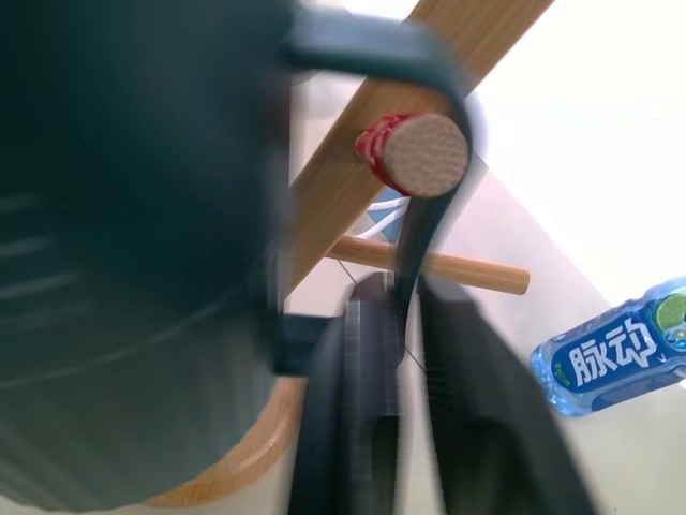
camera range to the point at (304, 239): 131 millimeters
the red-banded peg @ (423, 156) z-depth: 67 millimeters
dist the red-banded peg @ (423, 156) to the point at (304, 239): 69 millimeters
